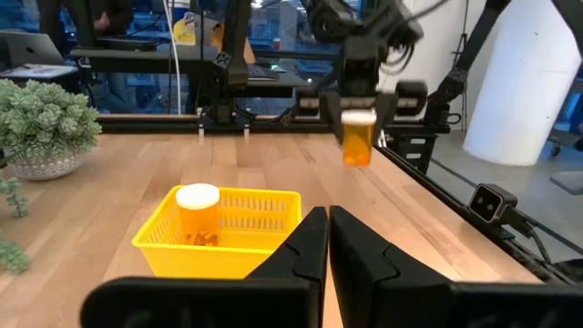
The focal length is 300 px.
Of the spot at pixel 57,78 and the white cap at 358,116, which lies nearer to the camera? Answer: It's the white cap at 358,116.
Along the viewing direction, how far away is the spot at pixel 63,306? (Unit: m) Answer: It's 0.255 m away.
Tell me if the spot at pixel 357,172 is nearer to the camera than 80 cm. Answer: Yep.
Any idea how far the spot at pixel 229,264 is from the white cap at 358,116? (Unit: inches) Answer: I'd say 9.5 in.
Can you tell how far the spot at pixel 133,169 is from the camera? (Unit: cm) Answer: 51.3 cm, roughly.
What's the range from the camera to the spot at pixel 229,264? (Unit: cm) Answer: The depth is 26.1 cm.
